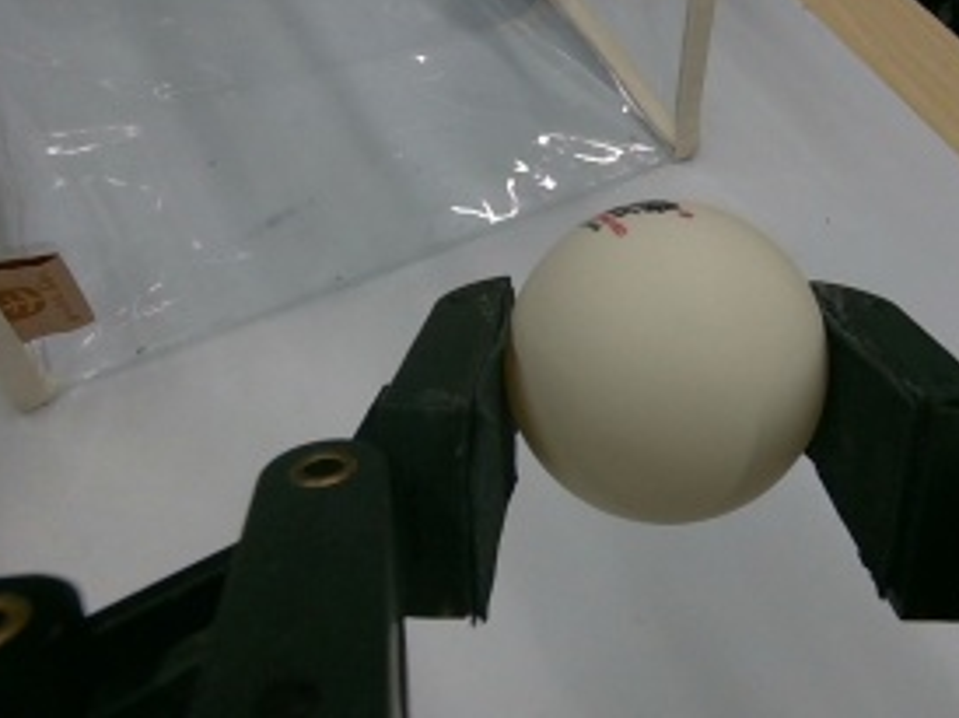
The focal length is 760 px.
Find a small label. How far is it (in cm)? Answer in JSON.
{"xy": [36, 299], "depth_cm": 19.6}
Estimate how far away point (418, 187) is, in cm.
28.8
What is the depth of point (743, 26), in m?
0.376
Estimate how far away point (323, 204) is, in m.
0.278
